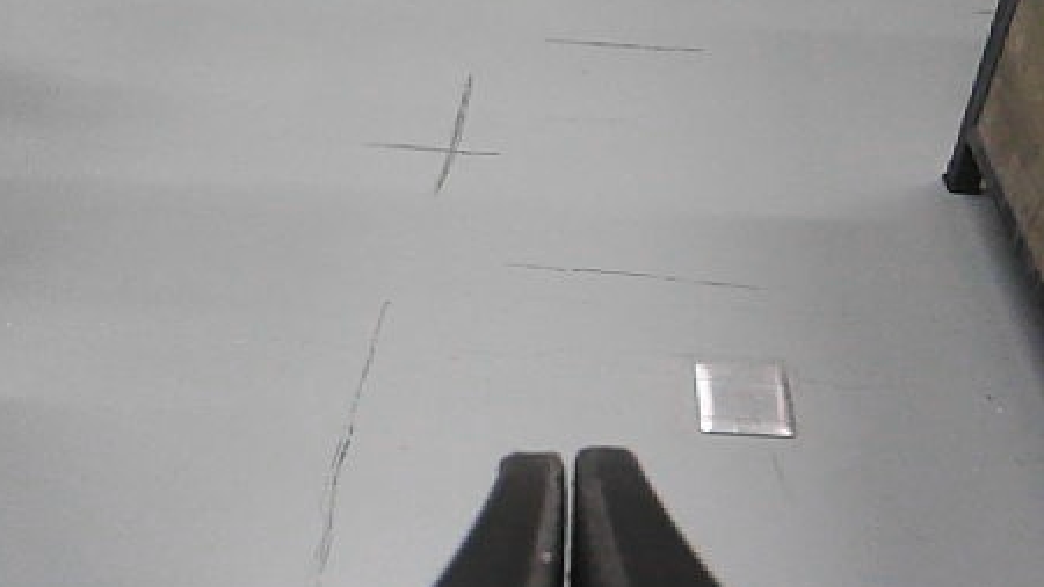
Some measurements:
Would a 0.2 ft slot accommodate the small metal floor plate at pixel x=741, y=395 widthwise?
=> no
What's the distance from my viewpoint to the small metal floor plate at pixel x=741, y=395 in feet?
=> 4.7 ft
